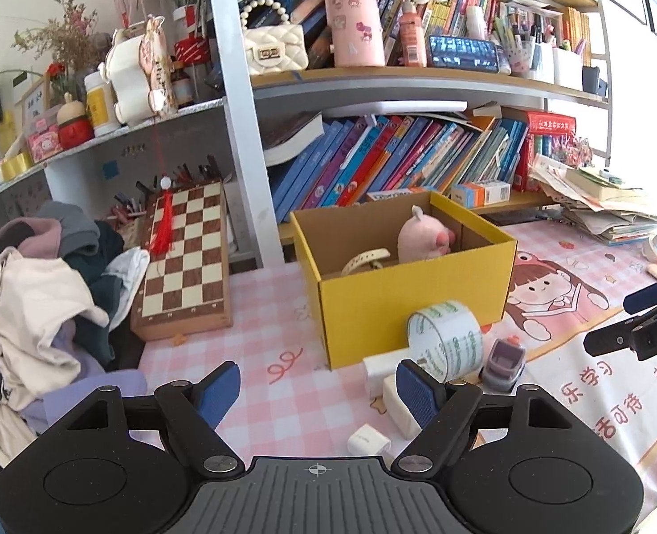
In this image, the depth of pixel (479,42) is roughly 505 millimeters.
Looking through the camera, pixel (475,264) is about 340 millimeters away.
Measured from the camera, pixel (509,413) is 78 millimeters away.
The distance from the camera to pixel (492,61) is 521 millimeters.
